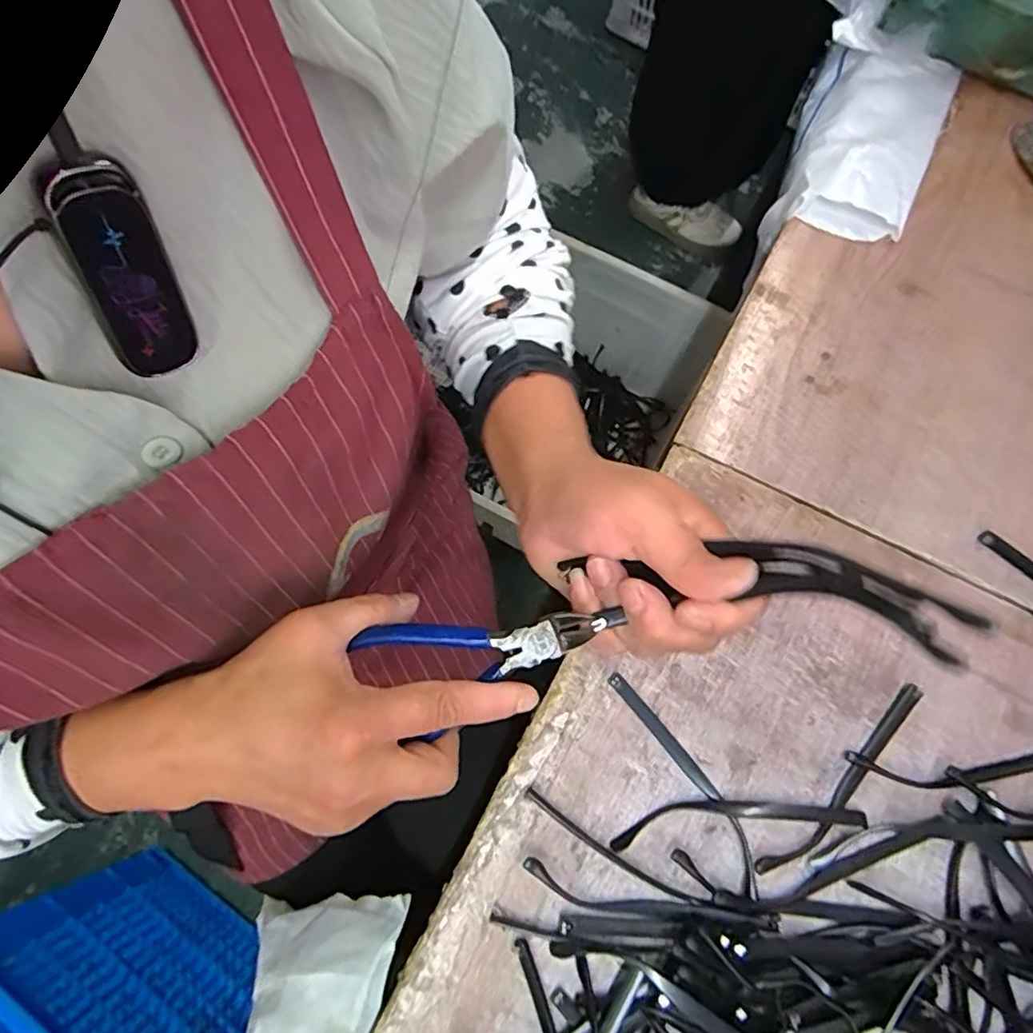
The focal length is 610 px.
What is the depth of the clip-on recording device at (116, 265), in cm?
18.5
